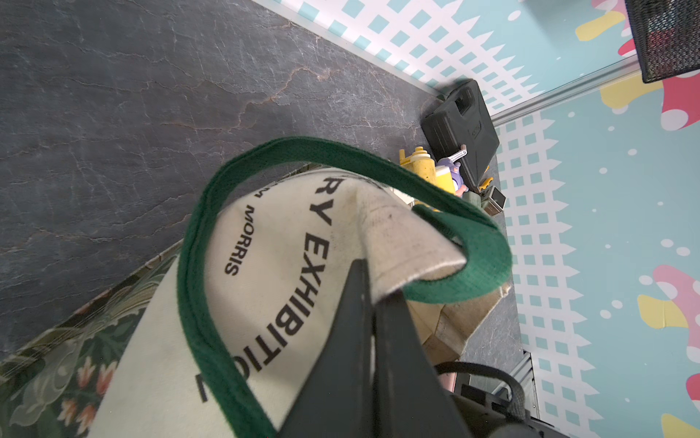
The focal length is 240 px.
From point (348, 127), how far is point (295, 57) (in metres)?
0.137

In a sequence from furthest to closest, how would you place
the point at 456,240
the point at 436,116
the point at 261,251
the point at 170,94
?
the point at 436,116 > the point at 170,94 > the point at 261,251 > the point at 456,240

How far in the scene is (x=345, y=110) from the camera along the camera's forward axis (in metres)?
0.458

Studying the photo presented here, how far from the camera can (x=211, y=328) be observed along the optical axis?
0.095 metres

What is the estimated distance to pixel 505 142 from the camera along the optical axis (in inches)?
31.78

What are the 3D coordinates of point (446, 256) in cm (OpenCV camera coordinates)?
(3.3, 1.2, 8.0)

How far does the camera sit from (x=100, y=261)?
23.5 cm

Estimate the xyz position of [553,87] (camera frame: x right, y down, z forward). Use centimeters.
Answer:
(57.1, -33.5, 67.1)

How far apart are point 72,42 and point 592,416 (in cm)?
127.9

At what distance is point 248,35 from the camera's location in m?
0.346

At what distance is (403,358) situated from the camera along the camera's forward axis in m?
0.060

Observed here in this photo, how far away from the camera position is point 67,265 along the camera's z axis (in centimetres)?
22.1

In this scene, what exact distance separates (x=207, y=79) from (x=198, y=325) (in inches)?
12.91

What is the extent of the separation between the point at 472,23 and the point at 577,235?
618mm

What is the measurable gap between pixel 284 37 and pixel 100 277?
14.76 inches

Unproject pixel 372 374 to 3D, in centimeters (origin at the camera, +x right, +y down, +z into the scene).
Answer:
(0.6, 3.6, 6.0)

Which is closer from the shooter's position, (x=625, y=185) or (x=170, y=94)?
(x=170, y=94)

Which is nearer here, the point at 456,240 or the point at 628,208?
the point at 456,240

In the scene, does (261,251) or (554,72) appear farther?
(554,72)

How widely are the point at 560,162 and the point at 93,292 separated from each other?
3.327ft

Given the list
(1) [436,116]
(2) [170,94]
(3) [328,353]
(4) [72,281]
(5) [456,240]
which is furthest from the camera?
(1) [436,116]

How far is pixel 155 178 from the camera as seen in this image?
0.272 m

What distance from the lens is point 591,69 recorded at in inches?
24.18
